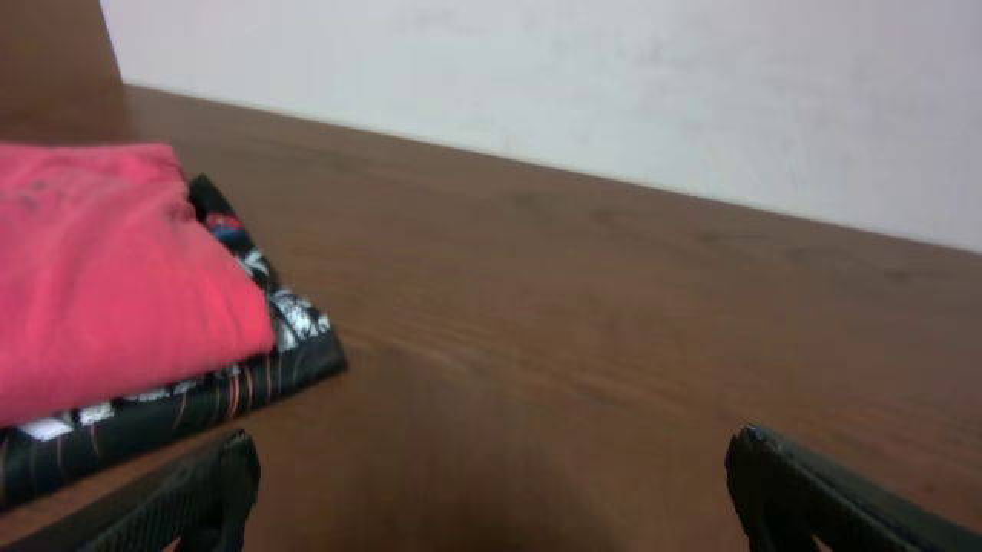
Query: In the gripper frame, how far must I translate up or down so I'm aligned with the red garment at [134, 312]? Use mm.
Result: 41 down
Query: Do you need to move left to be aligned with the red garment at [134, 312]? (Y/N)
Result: Y.
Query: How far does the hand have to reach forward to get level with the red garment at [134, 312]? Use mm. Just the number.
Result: 123
